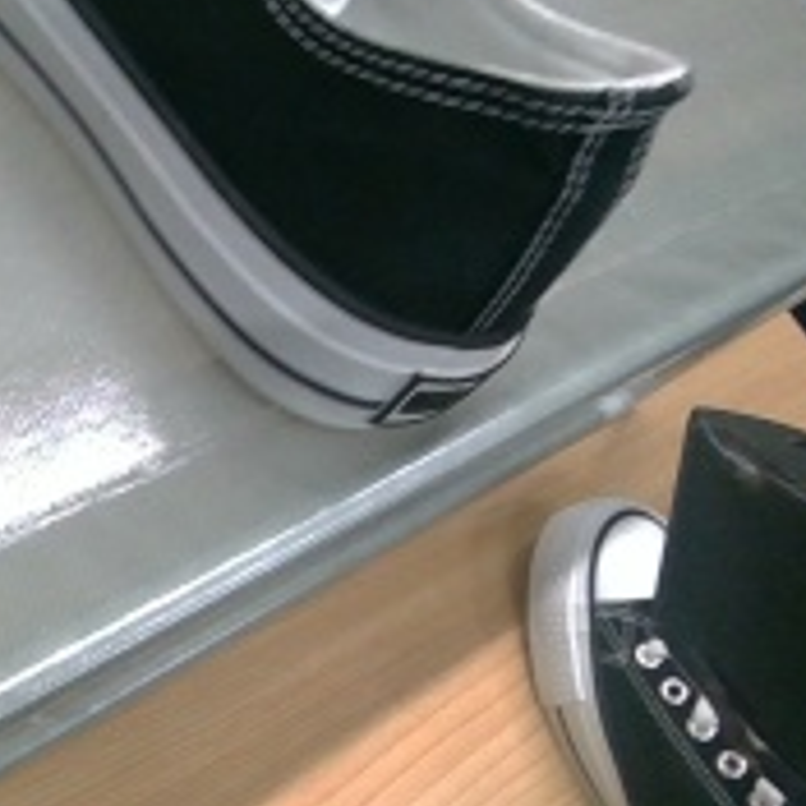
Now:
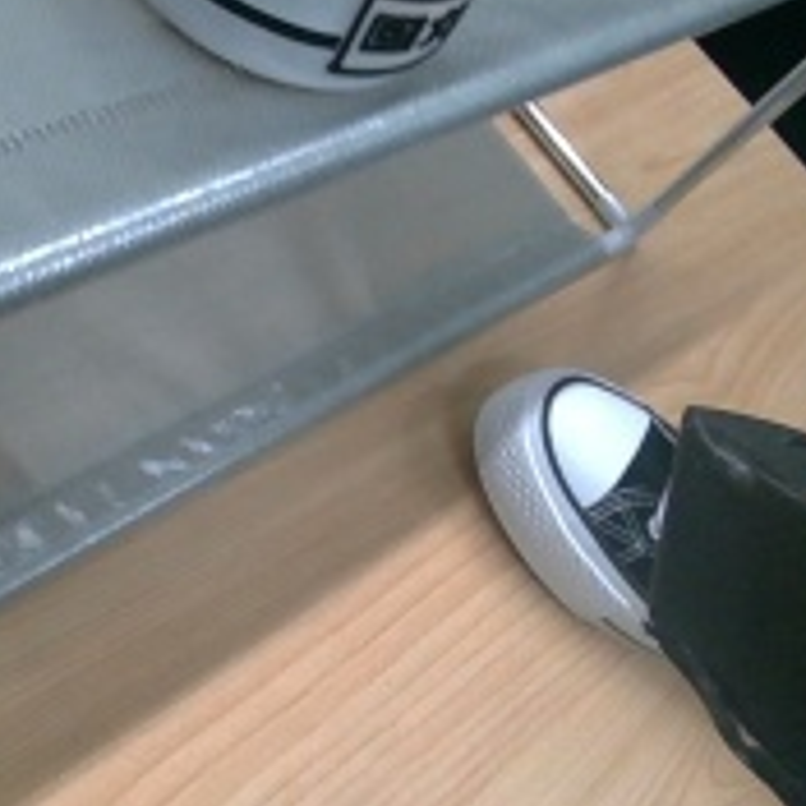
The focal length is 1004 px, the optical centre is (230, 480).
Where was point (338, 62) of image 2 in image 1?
[379, 418]
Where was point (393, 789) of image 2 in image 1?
out of view
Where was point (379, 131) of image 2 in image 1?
[412, 473]
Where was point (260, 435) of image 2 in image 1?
[265, 600]
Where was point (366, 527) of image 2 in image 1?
[360, 694]
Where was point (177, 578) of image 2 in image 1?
[177, 743]
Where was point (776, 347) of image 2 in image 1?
hidden
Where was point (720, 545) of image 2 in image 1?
on the gripper
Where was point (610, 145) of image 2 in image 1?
hidden
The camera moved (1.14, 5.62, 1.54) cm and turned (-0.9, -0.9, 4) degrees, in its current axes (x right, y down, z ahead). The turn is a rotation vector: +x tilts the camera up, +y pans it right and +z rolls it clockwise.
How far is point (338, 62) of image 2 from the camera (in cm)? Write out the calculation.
Same point in image 1: (379, 418)
Lens distortion: small
With the camera's turn undone = (379, 418) rotated by (0.9, 0.9, -4) degrees = (390, 391)
Disparity in y = 391 - 62 = 329 px
Pixels from centre = 391 - 480 = -89 px
Depth = (focal length * move down - pixels from centre * move ahead) / disparity = (1004 * 5.62 - (-89) * 1.54) / 329 = (5642.48 - (-137.06)) / 329 = 5779.54 / 329 = 17.6 cm
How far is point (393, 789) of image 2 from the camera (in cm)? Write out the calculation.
Same point in image 1: out of view, so can't triangulate
Estimated depth ≈ 33.9 cm
